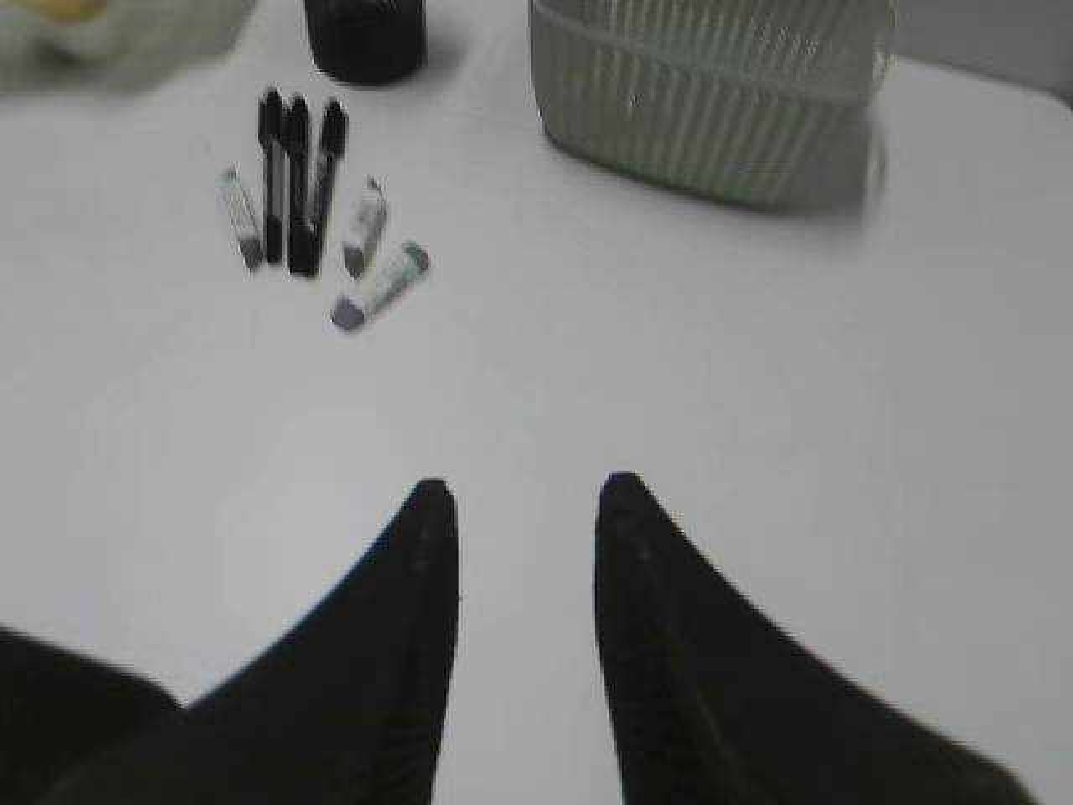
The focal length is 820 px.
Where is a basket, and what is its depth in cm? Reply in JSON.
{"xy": [711, 86], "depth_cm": 43.8}
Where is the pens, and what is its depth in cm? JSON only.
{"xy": [297, 176], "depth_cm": 47.2}
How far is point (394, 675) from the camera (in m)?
0.072
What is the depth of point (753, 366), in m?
0.433
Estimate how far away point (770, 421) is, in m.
0.414
